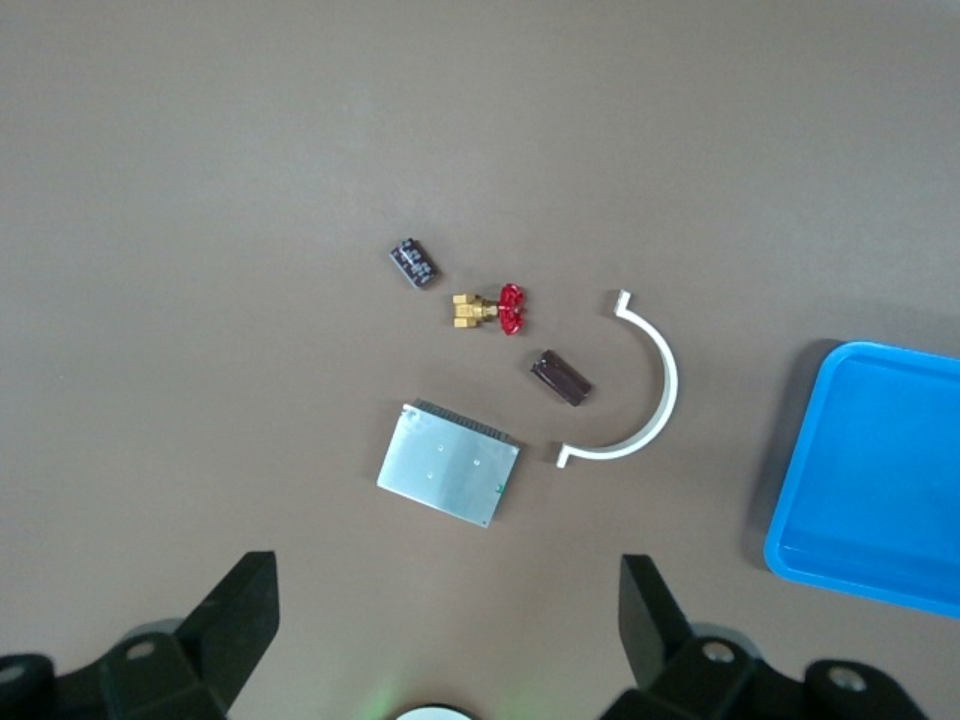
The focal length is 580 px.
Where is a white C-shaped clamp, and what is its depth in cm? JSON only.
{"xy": [641, 438], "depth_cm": 61.0}
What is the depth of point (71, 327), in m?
0.670
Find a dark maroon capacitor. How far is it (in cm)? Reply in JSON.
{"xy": [551, 368], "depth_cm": 60.7}
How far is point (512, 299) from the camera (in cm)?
58.3
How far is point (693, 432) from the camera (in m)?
0.628
